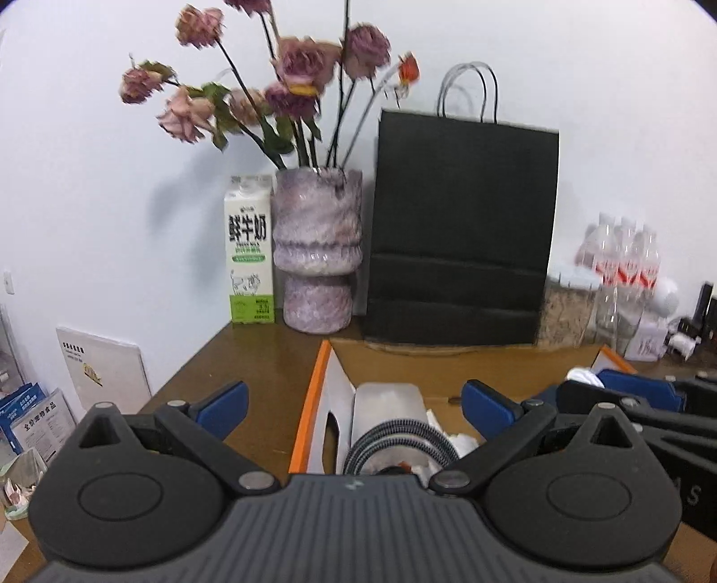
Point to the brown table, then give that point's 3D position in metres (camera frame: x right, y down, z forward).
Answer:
(251, 358), at (-0.140, 0.078, 0.429)

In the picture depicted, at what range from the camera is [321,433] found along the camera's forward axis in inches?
8.85

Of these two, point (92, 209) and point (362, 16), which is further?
point (92, 209)

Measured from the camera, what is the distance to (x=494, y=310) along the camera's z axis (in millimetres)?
455

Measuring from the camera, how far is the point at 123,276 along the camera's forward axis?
0.66 metres

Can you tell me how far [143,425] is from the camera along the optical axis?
80 mm

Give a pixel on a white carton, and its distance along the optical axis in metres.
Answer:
[387,404], 0.283 metres

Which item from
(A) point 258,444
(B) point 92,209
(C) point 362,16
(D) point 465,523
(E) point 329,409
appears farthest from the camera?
(B) point 92,209

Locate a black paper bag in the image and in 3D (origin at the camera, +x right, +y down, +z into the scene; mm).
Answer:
(461, 233), at (143, -90, 431)

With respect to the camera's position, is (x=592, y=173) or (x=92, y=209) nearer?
(x=592, y=173)

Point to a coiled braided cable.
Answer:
(399, 441)

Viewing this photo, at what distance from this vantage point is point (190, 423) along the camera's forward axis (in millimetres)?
80

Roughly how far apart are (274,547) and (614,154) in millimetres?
707

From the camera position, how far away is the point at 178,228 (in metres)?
0.60

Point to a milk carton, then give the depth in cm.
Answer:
(249, 251), 49.2 cm

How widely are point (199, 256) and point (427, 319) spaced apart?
1.490 ft

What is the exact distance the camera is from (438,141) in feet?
1.31

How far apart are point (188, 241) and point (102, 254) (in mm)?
292

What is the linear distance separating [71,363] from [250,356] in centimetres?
88.5

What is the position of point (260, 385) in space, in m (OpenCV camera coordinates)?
(-0.111, 0.100, 0.374)

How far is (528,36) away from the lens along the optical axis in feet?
1.29

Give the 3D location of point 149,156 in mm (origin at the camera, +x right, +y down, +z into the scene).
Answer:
(-433, -302, 558)
